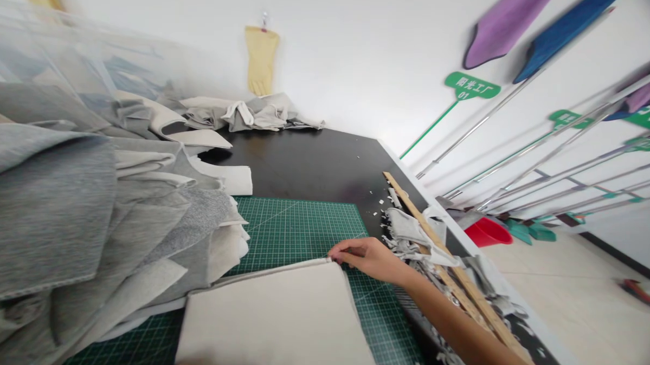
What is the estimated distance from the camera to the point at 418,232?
1.417 ft

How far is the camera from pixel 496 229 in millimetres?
1578

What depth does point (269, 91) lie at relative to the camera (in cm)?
78.9

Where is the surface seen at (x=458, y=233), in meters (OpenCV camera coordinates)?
(0.387, 0.196, 0.508)

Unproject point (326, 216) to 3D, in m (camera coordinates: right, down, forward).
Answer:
(0.003, 0.108, 0.401)

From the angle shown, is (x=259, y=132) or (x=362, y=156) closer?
(x=259, y=132)

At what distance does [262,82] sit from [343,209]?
2.798ft

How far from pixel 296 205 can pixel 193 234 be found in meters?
0.235

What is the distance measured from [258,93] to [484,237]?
7.455 ft

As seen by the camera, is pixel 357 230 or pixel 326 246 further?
pixel 357 230

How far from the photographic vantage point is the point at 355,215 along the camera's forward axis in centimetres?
43.5

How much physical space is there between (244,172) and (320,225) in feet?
0.866

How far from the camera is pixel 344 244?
290 mm

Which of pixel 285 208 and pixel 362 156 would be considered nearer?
pixel 285 208

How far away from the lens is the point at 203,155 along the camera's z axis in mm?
508

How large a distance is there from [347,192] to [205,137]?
2.624 ft

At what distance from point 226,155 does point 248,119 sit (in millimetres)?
254

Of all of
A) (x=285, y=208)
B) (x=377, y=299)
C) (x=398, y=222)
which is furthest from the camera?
(x=398, y=222)

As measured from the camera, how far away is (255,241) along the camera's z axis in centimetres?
29.8

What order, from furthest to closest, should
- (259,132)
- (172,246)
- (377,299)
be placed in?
(259,132)
(377,299)
(172,246)

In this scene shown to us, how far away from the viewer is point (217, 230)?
0.240 m

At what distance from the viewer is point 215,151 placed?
52.6 centimetres

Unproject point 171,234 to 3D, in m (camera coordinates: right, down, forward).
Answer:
(-0.169, 0.076, 0.173)
